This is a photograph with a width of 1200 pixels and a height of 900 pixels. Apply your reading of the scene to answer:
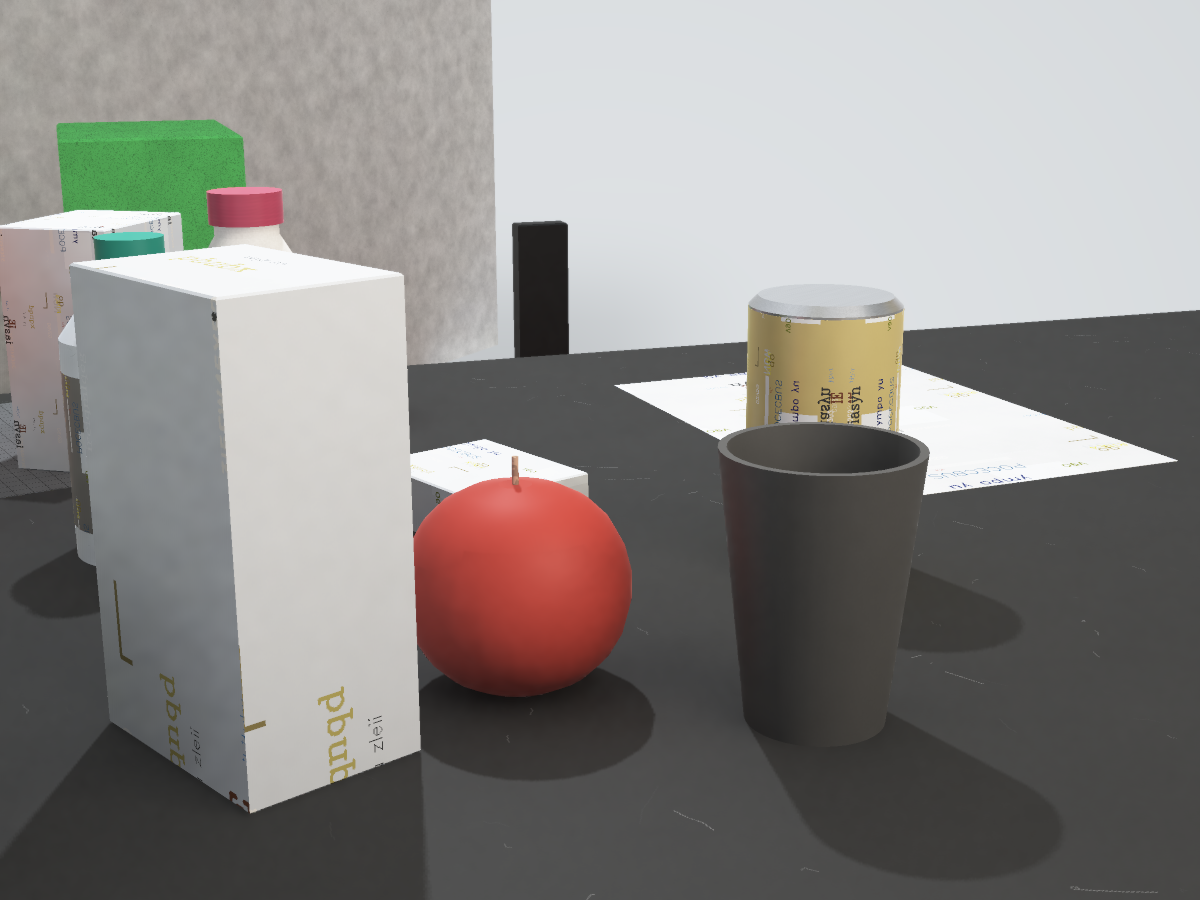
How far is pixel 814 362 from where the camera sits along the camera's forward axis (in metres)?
0.665

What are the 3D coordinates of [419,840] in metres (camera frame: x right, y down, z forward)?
(-0.054, 0.116, 0.482)

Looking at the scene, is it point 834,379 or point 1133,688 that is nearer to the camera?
point 1133,688

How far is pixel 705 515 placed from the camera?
2.606 feet

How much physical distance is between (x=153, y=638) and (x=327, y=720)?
6.5 centimetres

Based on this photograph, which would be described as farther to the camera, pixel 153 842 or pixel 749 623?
pixel 749 623

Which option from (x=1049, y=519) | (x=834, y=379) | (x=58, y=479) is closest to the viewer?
(x=834, y=379)

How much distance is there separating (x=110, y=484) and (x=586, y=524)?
160 millimetres

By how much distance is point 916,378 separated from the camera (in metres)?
1.091

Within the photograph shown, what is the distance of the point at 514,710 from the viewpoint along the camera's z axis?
0.572 meters

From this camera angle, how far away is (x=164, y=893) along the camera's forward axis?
1.487 feet

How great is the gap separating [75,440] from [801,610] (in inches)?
14.03

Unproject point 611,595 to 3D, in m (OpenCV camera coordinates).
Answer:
(0.004, 0.051, 0.561)

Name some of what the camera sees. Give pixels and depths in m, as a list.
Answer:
- cup (819, 572): 0.519 m

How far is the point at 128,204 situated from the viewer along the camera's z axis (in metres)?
2.446

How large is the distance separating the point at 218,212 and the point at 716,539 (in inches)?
10.75

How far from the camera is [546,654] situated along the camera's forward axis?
1.806ft

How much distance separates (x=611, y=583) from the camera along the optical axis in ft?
1.841
